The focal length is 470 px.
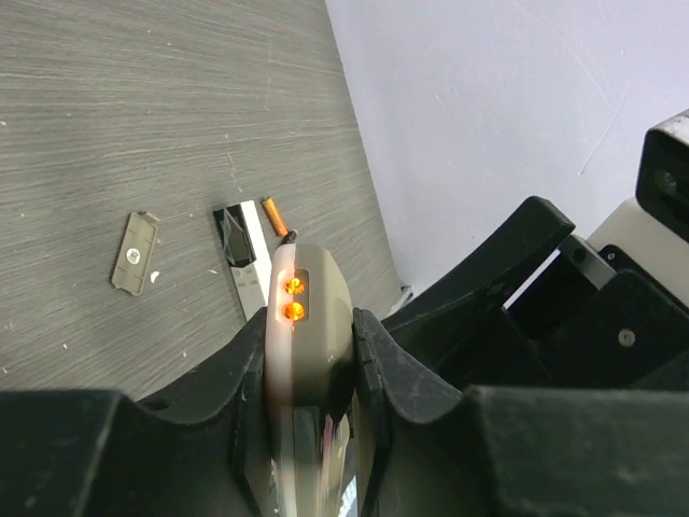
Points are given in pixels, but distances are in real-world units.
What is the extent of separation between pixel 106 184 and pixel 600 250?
0.293 metres

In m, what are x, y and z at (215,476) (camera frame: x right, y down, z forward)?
(-0.017, 0.029, 0.061)

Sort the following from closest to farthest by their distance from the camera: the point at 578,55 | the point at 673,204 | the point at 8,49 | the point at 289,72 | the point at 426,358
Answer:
the point at 673,204 → the point at 426,358 → the point at 8,49 → the point at 289,72 → the point at 578,55

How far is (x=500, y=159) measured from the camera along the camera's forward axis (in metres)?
0.735

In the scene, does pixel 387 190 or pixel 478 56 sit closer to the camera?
pixel 478 56

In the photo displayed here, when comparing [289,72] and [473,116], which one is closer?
[289,72]

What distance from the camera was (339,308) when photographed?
11.5 centimetres

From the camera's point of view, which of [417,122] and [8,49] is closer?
[8,49]

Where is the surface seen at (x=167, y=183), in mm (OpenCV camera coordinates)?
(-140, -59, 359)

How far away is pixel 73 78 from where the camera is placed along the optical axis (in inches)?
11.73

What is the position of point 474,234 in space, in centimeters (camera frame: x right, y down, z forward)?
(21.3, -4.0, 77.9)

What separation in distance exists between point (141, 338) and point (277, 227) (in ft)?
0.669

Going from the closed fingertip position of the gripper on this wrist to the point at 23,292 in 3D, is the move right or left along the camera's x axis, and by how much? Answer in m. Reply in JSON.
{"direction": "left", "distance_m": 0.166}

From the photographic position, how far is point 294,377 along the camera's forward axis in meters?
0.101

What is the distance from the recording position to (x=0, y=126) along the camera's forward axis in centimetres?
24.9

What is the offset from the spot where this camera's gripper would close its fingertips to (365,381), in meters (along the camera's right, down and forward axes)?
(0.015, 0.005, -0.060)

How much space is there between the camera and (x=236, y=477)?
7.5cm

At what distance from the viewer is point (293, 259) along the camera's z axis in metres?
0.122

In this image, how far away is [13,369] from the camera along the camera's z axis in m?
0.233

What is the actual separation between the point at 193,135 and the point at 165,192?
69mm

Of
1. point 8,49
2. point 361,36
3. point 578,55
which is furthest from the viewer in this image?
point 361,36

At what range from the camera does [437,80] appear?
0.731 metres

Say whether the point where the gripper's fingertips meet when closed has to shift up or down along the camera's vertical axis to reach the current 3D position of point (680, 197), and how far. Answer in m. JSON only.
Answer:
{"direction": "up", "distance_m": 0.040}

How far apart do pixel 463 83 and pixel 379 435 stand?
73.7 cm

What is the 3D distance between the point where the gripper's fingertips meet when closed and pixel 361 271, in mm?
528

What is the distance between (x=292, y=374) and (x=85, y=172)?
0.857ft

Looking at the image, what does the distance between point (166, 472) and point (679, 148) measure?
7.05 inches
